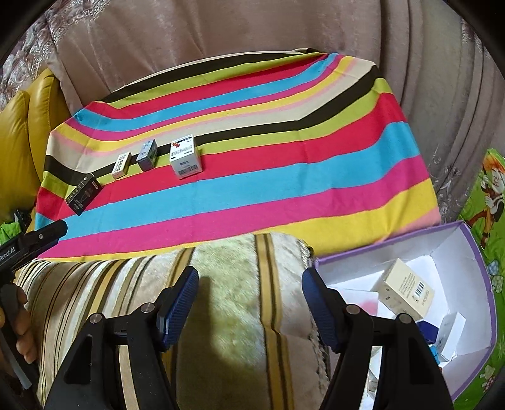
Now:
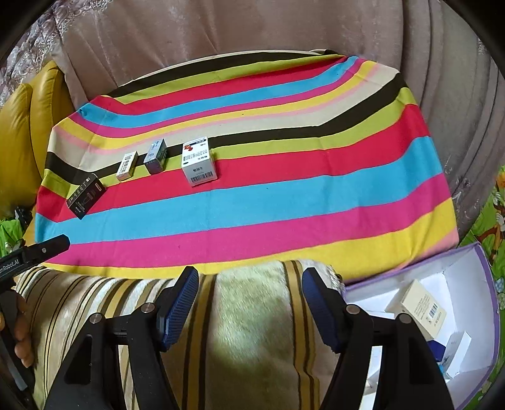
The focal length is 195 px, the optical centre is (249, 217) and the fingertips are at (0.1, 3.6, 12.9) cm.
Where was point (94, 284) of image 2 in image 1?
[89, 269]
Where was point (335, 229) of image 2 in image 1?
[308, 209]
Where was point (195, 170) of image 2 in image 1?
[182, 164]
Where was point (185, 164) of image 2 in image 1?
[172, 158]
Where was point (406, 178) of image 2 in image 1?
[380, 161]
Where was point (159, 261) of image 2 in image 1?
[150, 244]
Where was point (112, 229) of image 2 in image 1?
[108, 221]
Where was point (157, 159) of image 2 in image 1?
[149, 156]
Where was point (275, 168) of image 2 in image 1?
[255, 159]
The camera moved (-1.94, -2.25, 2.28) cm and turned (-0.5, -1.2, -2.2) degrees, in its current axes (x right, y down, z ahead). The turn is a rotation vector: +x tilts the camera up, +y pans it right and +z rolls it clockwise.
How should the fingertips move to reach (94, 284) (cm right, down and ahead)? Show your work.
Match in image 1: (89, 269)
Lens distortion: too large to triangulate
Depth ≈ 14.4 cm
Right of the camera ≈ -15.8 cm
Down from the camera ≈ 6.9 cm
Offset = (right, down, depth) - fingertips = (-15.8, 6.9, 14.4) - (0.1, 3.6, 12.9) = (-15.9, 3.3, 1.5) cm
Would closing now pinch that exact spot? no
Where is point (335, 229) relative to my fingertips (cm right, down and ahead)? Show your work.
Match in image 1: (308, 209)
Lens distortion: too large to triangulate
Depth ≈ 20.2 cm
Right of the camera ≈ 9.6 cm
Down from the camera ≈ 1.3 cm
Offset = (right, down, depth) - fingertips = (9.6, 1.3, 20.2) - (0.1, 3.6, 12.9) = (9.5, -2.3, 7.3) cm
Would closing now pinch that exact spot? no
